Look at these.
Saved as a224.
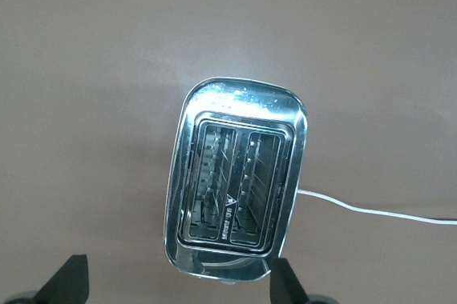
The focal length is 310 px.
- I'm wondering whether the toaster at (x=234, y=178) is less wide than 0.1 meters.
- no
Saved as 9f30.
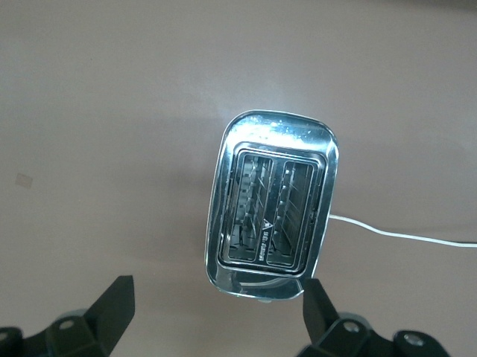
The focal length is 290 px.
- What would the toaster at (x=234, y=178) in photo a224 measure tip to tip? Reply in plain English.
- 0.248 meters end to end.
